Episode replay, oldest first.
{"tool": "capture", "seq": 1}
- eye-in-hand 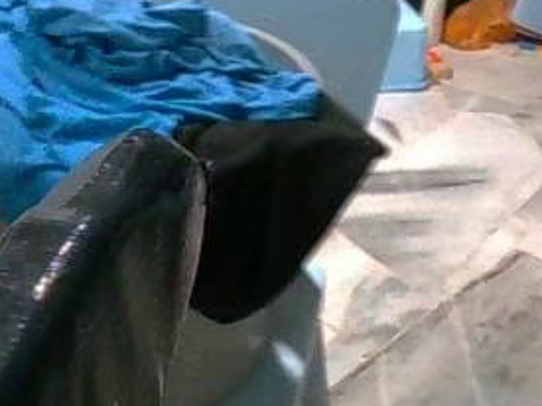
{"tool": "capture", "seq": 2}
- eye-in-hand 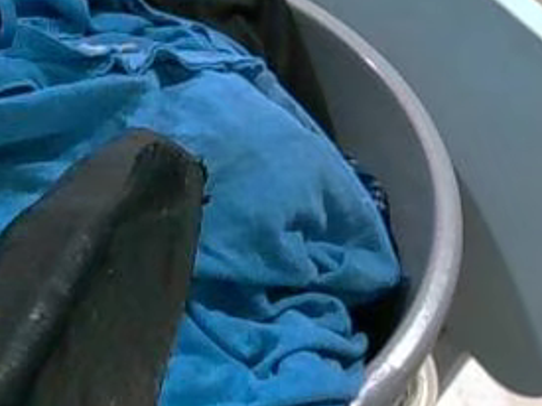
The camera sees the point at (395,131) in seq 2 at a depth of 423 mm.
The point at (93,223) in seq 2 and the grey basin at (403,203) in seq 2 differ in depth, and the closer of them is the point at (93,223) in seq 2.
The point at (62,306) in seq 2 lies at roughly 69 mm from the camera.
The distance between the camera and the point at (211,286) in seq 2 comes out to 290 mm.
